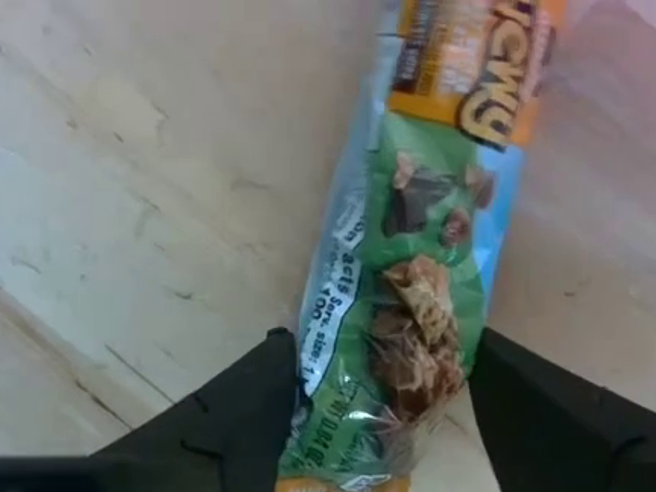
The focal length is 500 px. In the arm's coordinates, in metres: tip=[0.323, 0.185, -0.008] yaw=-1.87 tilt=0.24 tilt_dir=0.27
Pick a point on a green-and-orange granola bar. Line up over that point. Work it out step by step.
Green-and-orange granola bar: pixel (416, 274)
Spot straight below the gripper: (393, 357)
Error right in the image ≈ 0.005 m
Error up in the image ≈ 0.021 m
Image right, in the arm's axes = (cos(yaw), sin(yaw)) = (cos(-1.87), sin(-1.87)) = (-0.295, -0.956)
Image up, in the arm's axes = (-sin(yaw), cos(yaw)) = (0.956, -0.295)
Move = error right × image right + error up × image up = 0.005 × (-0.295, -0.956) + 0.021 × (0.956, -0.295) = (0.019, -0.011) m
Target = tip + move = (0.323, 0.185) + (0.019, -0.011) = (0.342, 0.174) m
Distance to move = √(0.019² + (-0.011)²) = 0.022 m
Already lined up (within 0.02 m)? 0.022 ≥ 0.02, so no
